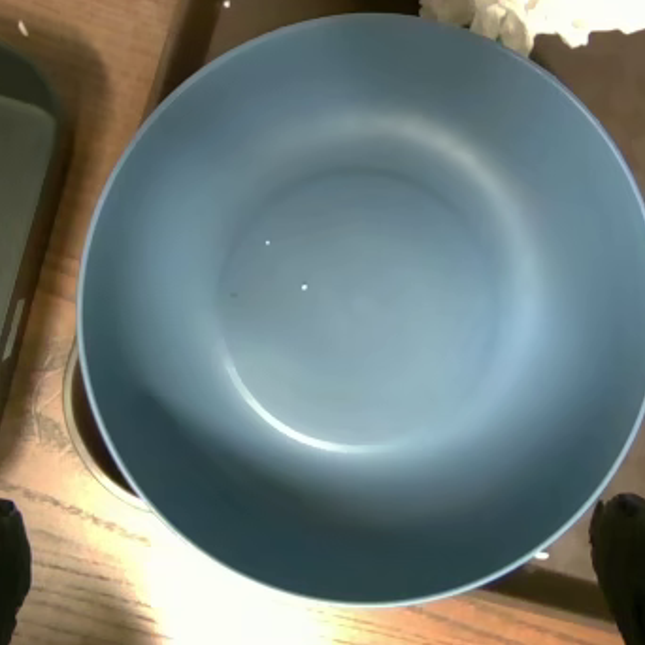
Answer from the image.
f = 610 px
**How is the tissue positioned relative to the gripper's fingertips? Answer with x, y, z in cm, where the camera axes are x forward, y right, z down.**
[13.9, 8.1, -15.1]

